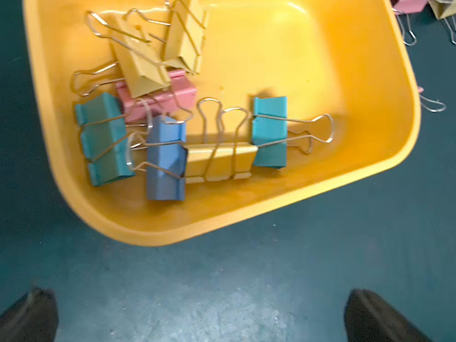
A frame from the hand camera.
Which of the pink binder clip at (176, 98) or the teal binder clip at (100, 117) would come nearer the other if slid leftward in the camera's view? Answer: The pink binder clip.
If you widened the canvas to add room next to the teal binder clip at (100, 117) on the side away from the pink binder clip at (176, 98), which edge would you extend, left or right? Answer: Left.
